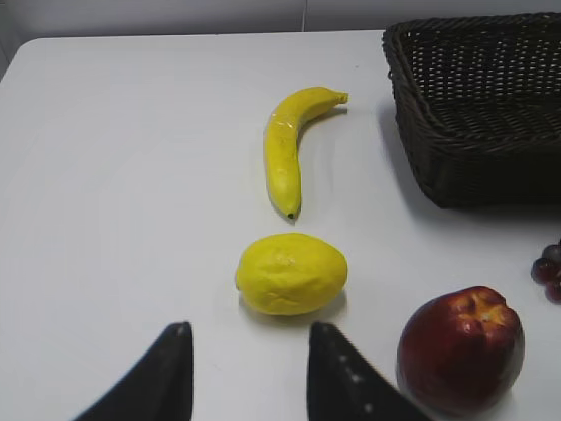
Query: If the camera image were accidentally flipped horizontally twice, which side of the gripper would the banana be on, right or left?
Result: right
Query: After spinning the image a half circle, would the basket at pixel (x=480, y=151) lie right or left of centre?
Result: left
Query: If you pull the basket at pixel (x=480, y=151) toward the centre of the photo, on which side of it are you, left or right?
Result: left
